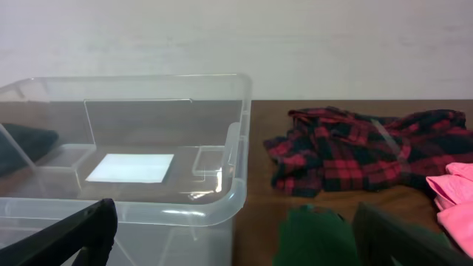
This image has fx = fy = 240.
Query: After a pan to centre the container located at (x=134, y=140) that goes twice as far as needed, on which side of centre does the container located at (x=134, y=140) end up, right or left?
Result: right
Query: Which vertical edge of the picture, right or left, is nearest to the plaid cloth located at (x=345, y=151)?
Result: right
